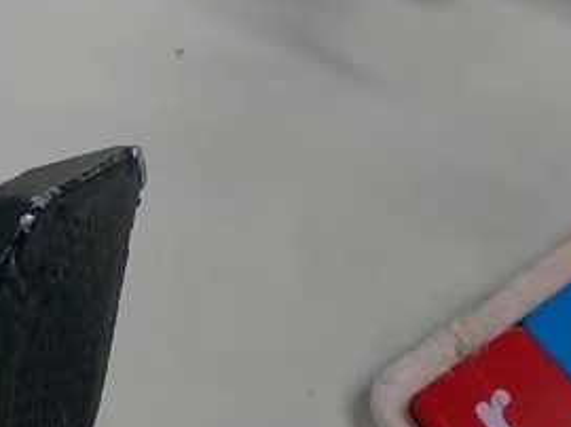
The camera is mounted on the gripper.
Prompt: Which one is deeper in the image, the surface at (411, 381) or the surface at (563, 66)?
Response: Looks like the surface at (563, 66).

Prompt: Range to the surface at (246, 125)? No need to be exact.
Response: The depth is 23 cm.

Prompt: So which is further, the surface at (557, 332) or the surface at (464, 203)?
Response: The surface at (464, 203) is farther.

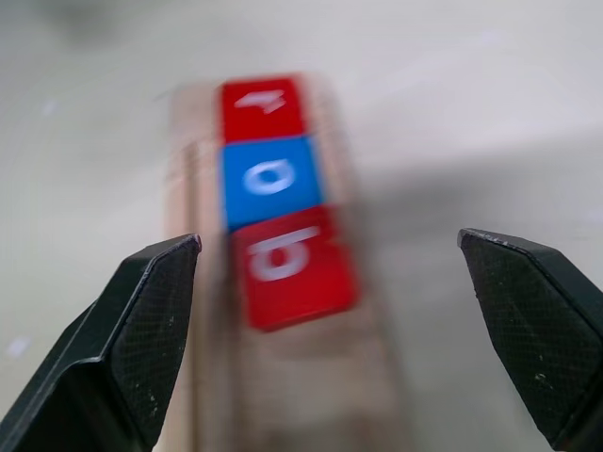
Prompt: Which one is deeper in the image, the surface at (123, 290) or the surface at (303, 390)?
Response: Looks like the surface at (303, 390).

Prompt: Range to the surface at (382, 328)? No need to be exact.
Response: The depth is 10 cm.

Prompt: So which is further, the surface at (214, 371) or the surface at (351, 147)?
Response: The surface at (351, 147) is farther.

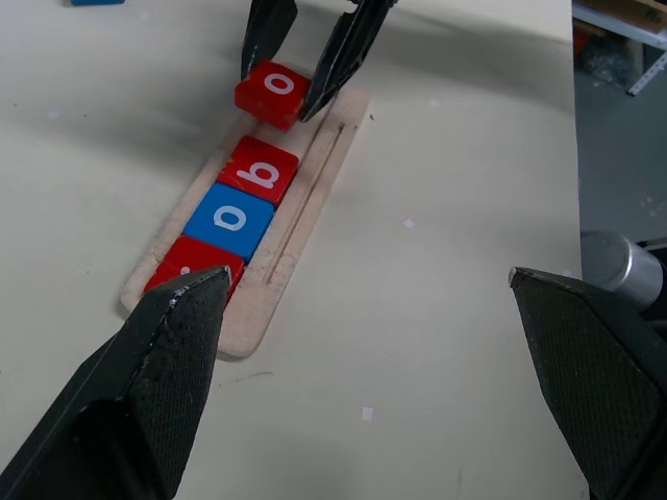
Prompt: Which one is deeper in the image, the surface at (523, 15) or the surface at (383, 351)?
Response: Looks like the surface at (523, 15).

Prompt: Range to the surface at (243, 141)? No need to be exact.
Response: The depth is 20 cm.

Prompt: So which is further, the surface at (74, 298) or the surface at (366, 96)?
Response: The surface at (366, 96) is farther.

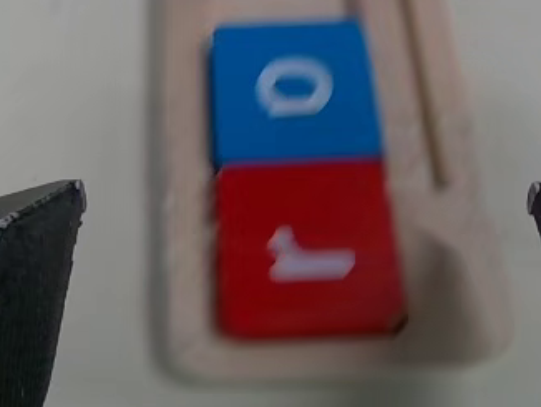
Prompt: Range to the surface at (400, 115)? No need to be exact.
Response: The depth is 13 cm.

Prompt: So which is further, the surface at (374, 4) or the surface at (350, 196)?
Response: The surface at (374, 4) is farther.

